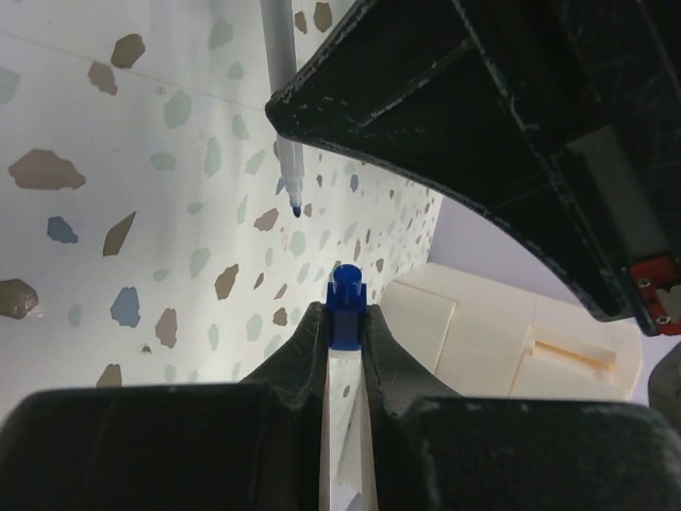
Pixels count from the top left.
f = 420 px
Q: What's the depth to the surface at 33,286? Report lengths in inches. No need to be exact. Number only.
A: 5
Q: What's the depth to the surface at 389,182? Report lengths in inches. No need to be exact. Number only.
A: 15
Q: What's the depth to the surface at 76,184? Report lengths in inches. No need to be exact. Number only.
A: 5
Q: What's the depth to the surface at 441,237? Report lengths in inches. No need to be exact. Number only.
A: 25
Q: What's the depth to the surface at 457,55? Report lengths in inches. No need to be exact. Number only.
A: 4
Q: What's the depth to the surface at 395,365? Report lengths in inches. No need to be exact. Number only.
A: 3
